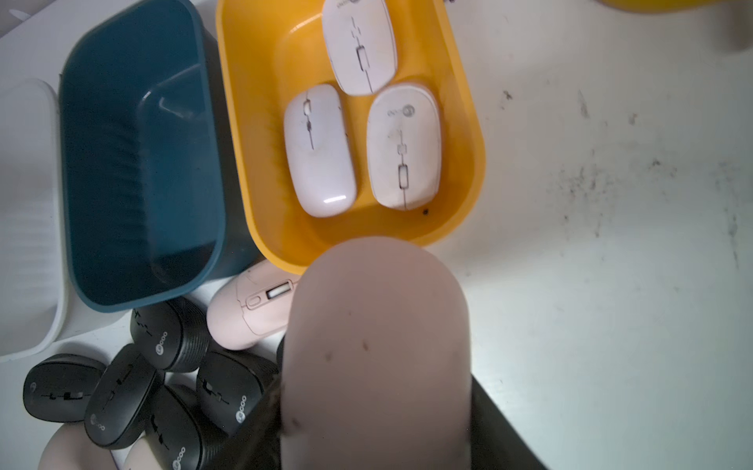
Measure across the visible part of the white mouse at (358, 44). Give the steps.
Real size: about 5.8 cm
Opposite edges: (327, 50), (394, 39)
Apparent size = sqrt((394 - 327)^2 + (50 - 39)^2) = 68 px
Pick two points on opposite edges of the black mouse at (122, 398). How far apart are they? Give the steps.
Real size: about 5.8 cm
Opposite edges: (97, 386), (150, 411)
Apparent size = sqrt((150 - 97)^2 + (411 - 386)^2) = 59 px
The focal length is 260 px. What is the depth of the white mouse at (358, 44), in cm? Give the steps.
Distance from the camera = focal length * real size / apparent size = 260 * 5.8 / 68 = 22.2 cm
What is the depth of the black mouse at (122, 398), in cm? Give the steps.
Distance from the camera = focal length * real size / apparent size = 260 * 5.8 / 59 = 25.6 cm
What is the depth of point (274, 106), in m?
0.247
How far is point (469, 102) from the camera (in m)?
0.156
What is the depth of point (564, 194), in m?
0.199
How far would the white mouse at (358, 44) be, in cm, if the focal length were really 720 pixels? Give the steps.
Distance from the camera = focal length * real size / apparent size = 720 * 5.8 / 68 = 61.4 cm
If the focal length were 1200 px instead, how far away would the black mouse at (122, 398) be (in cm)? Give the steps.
Distance from the camera = focal length * real size / apparent size = 1200 * 5.8 / 59 = 118.0 cm
